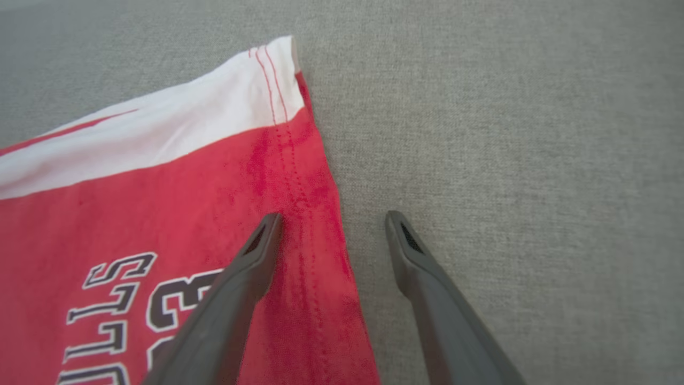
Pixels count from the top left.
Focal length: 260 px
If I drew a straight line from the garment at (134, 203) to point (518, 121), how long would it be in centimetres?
17.3 cm
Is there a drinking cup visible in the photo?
No, there is no drinking cup visible in the photo.
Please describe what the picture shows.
The picture shows two dark gripper fingers above a red and white garment with lettering and numbering, which lies on a plain grey surface.
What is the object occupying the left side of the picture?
It is a red and white garment that resembles a sports jersey.
